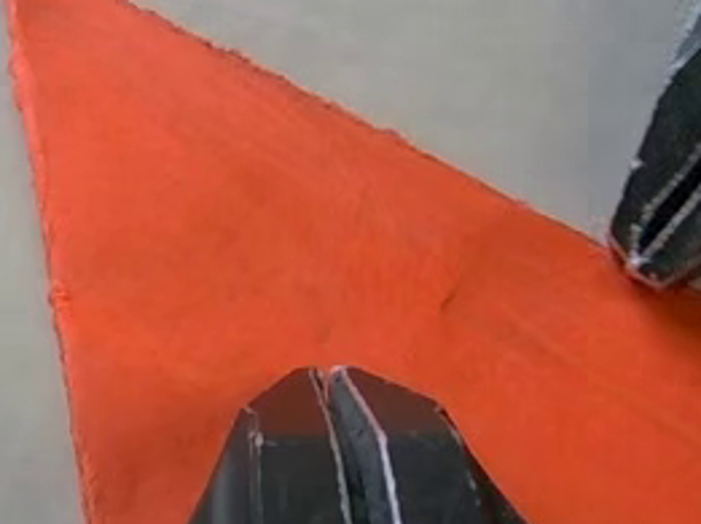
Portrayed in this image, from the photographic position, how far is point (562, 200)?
0.12m

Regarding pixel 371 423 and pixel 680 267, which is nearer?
pixel 371 423

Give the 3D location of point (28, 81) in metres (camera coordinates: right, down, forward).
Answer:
(-0.036, -0.020, 0.117)

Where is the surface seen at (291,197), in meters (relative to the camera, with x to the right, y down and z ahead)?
(-0.006, -0.007, 0.111)

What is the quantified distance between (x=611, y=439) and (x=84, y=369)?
0.166 ft

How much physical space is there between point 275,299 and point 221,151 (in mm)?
18

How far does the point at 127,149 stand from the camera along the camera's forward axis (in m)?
0.11

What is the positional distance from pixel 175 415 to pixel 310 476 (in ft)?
0.10

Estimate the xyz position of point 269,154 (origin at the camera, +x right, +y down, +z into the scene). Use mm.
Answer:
(-9, -11, 113)

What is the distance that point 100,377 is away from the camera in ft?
0.32

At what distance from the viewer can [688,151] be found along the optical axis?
106 millimetres

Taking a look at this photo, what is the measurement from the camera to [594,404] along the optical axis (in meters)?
0.10

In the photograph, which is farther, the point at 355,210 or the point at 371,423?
the point at 355,210

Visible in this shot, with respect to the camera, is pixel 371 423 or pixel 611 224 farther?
pixel 611 224

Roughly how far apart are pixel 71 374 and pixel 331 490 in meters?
0.04

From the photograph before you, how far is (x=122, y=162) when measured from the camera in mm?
111

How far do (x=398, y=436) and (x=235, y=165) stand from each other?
46mm

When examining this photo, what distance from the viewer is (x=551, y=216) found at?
116 mm

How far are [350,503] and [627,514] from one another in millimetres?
40

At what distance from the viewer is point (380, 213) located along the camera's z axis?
112 mm

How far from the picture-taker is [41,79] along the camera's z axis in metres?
0.12
